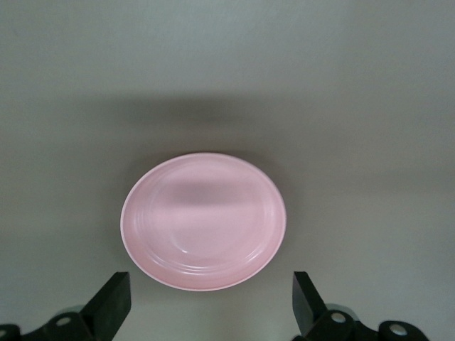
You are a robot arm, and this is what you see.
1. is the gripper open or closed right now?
open
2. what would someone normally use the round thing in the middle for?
serving or eating food
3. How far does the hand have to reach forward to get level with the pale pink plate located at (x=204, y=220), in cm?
18.7 centimeters
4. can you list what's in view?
a pink plate, two black gripper fingers, a plain grey surface
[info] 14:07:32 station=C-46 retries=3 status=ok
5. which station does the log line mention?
C-46
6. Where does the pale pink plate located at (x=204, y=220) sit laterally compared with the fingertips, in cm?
Left: 2.2 centimeters
